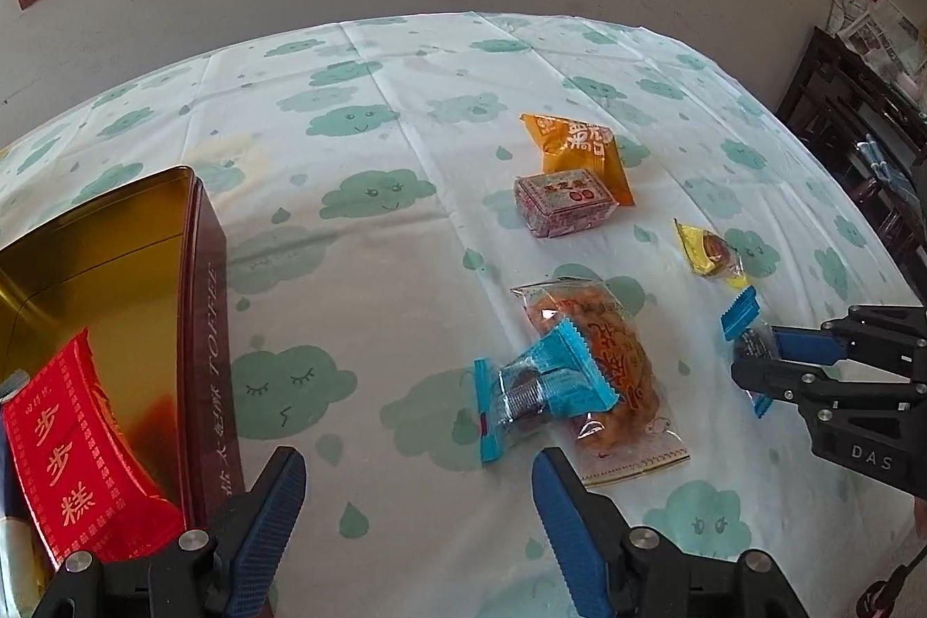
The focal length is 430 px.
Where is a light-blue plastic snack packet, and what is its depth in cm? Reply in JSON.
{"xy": [555, 382], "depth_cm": 15.0}
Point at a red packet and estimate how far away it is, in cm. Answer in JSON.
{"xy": [90, 497], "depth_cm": 10.3}
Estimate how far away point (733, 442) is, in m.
0.165
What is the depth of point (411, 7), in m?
0.897
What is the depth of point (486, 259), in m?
0.217
